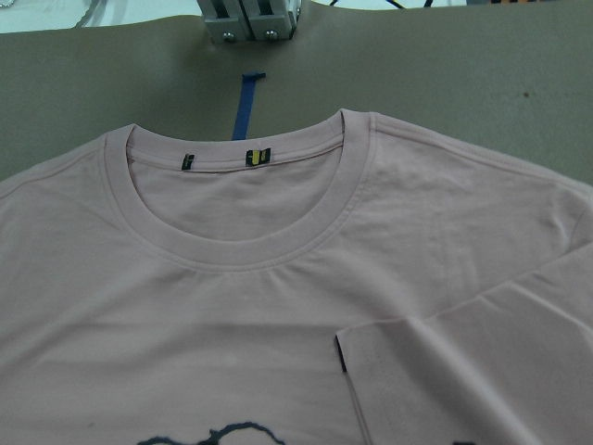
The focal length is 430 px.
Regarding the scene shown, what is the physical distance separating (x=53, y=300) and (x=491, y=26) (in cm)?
34.9

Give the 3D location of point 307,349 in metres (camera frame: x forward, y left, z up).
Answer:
(0.240, -0.005, -0.072)

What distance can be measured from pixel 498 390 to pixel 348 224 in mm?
119

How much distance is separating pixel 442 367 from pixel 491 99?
171 millimetres

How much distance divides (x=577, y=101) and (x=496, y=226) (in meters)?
0.100

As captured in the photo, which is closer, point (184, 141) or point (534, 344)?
point (534, 344)

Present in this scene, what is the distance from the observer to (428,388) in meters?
0.222

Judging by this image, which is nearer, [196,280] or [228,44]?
[196,280]

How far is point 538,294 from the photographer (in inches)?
9.04

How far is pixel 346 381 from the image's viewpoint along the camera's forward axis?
0.756 ft

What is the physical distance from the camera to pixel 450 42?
11.72 inches

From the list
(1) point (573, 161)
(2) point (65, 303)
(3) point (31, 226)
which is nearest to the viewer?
(1) point (573, 161)

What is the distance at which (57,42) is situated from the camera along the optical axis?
0.369 metres

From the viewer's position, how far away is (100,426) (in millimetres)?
244

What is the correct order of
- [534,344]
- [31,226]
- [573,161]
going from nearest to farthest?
[534,344] < [573,161] < [31,226]

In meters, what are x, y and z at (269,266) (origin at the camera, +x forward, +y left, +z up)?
(0.262, 0.018, -0.028)

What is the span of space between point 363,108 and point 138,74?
18.1cm

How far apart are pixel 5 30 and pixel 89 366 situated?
50.2cm

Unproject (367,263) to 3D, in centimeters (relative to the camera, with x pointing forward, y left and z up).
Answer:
(25.2, -4.1, -2.5)

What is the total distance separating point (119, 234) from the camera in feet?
0.947

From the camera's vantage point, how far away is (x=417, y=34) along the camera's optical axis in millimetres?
304

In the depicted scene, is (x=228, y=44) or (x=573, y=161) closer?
(x=573, y=161)

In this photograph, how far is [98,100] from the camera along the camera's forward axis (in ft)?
1.103
